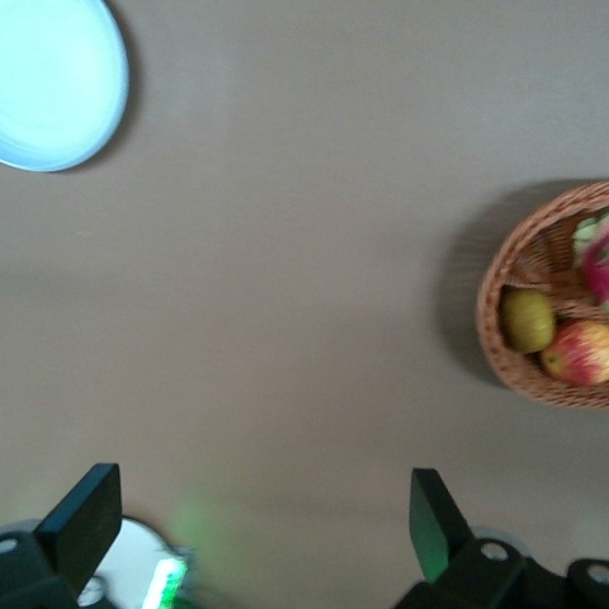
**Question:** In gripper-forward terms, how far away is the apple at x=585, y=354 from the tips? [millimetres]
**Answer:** Approximately 330 millimetres.

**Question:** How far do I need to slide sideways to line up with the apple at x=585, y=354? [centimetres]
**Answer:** Right by 30.1 centimetres.

